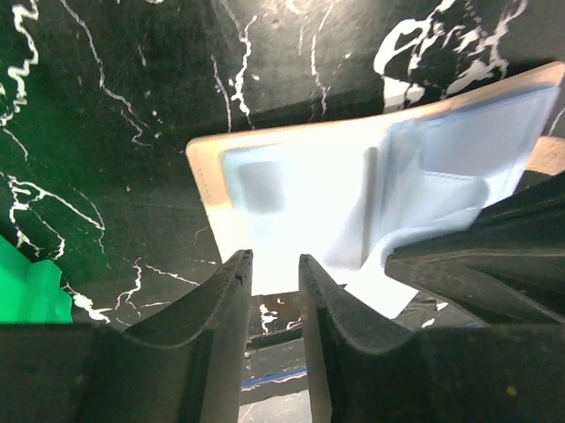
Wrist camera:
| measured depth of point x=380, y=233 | 19cm |
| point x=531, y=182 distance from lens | 21cm |
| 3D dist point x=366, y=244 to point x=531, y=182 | 10cm |
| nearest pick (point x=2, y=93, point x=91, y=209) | point x=2, y=93 |
